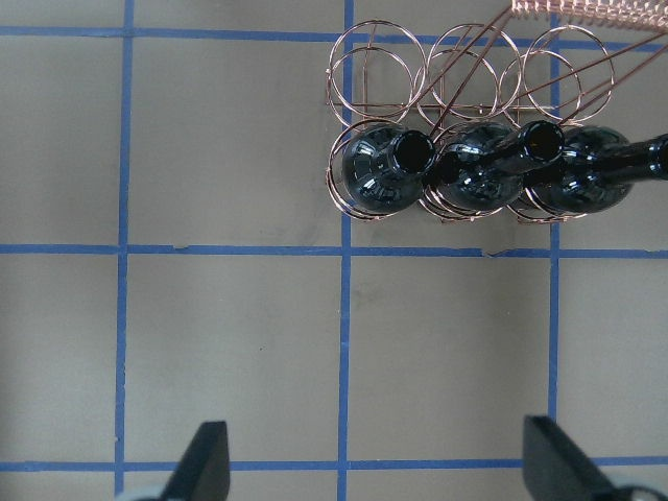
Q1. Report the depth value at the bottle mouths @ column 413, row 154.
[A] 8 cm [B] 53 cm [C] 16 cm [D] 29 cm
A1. [D] 29 cm

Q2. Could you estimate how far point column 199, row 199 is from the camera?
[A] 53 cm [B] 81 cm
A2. [A] 53 cm

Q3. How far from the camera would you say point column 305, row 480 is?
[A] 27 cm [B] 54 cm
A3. [B] 54 cm

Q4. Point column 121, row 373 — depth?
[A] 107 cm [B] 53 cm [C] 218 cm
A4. [B] 53 cm

